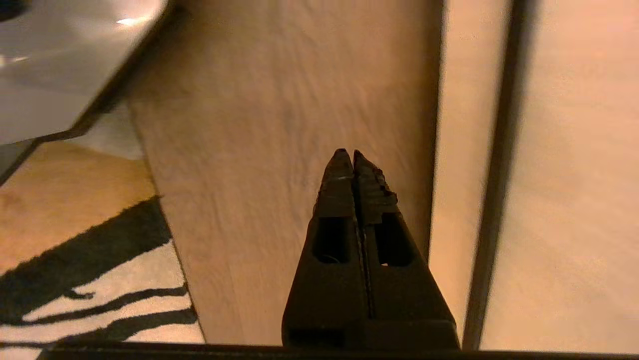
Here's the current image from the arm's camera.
Q1. Could you estimate how far the striped rug seen at <74, 279> is from the camera?
A1. Approx. 0.541 meters.

Q2. Which is more close to camera, point <74, 208> or point <614, 147>?
A2. Point <614, 147>.

Q3. Point <402, 178> or point <68, 71>: which one is farther away from the camera?
A3. Point <402, 178>.

Q4. Guess how far point <272, 223> is from the lens.
A4. Approx. 0.582 meters.

Q5. Say the depth of point <295, 57>.
A5. Approx. 0.486 meters.

Q6. What's the distance to point <39, 257> from the camera position?
A6. Approx. 0.516 meters.

